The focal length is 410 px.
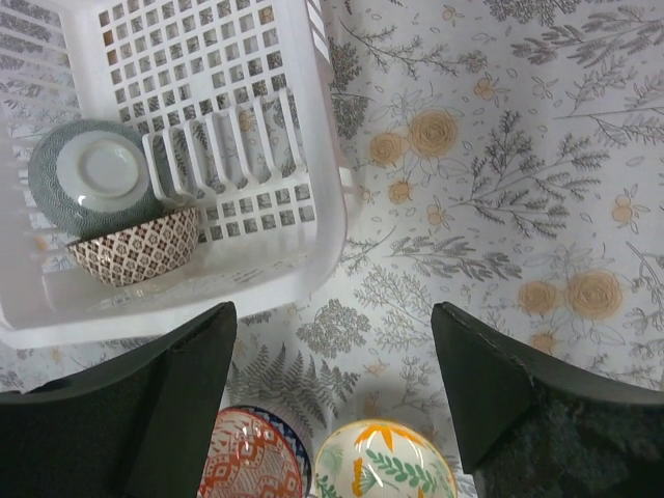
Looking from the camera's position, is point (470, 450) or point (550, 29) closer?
point (470, 450)

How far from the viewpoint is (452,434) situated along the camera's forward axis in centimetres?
37.0

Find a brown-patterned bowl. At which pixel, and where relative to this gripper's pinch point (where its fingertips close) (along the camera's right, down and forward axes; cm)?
(136, 250), offset (-15.9, -2.2, 17.4)

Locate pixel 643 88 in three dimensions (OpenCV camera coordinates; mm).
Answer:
(224, -120, 292)

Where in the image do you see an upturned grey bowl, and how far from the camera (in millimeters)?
(99, 176), 340 millimeters

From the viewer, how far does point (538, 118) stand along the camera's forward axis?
316 millimetres

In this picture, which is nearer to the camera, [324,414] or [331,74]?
[331,74]

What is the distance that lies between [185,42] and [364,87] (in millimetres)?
185

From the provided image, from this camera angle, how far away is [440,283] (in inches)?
14.05

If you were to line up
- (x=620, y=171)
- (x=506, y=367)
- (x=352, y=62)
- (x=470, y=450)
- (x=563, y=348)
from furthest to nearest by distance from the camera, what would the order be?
(x=352, y=62), (x=563, y=348), (x=620, y=171), (x=470, y=450), (x=506, y=367)

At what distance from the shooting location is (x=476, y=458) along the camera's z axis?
10.6cm

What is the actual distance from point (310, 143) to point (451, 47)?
187 mm

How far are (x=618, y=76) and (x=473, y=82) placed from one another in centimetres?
10.2

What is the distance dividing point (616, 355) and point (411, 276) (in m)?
0.174

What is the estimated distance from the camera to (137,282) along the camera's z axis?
342mm

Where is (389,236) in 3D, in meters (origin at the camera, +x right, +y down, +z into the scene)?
(0.049, -0.016, 0.366)

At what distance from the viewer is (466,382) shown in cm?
11.5

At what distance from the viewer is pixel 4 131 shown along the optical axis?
1.157ft

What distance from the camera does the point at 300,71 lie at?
0.715 feet
